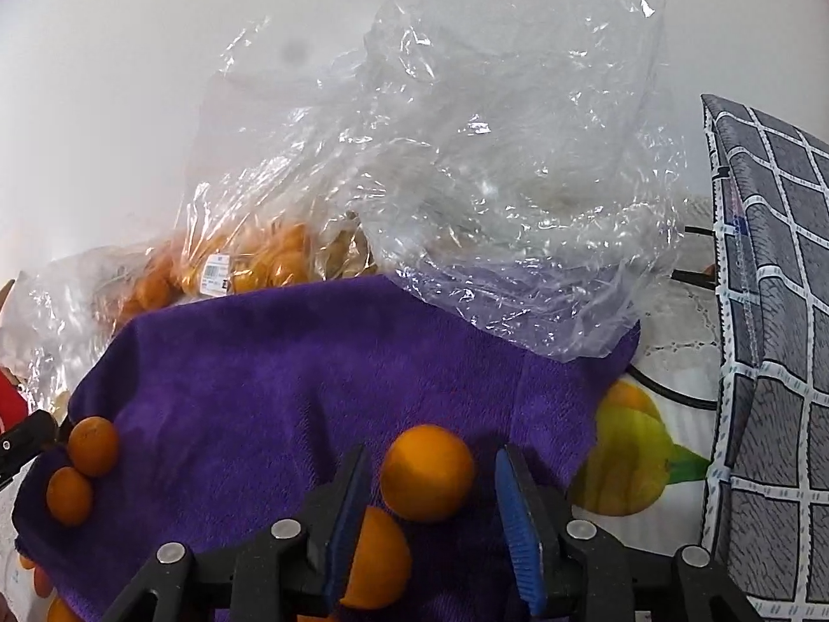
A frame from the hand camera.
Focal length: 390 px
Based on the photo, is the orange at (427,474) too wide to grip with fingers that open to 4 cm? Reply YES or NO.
NO
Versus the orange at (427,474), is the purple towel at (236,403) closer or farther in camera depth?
farther
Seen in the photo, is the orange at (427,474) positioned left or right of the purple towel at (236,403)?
right
